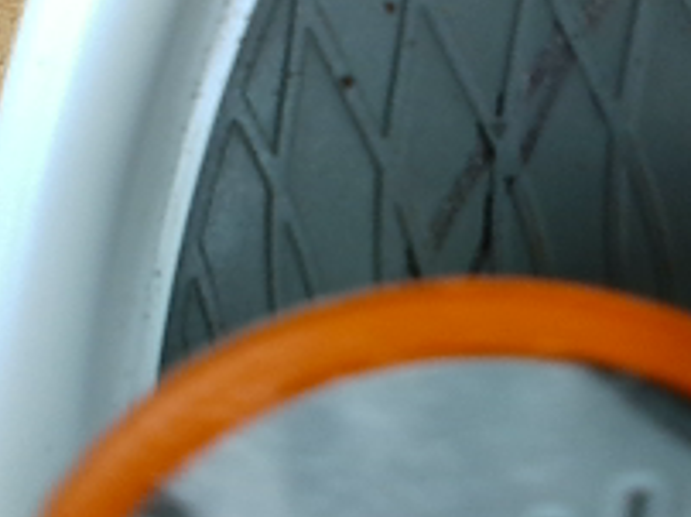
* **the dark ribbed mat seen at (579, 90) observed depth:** 3.5 in.
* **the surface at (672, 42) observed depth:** 3.4 in.
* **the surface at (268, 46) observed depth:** 3.6 in.
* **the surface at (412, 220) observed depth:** 3.6 in.
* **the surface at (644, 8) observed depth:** 3.4 in.
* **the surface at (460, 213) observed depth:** 3.6 in.
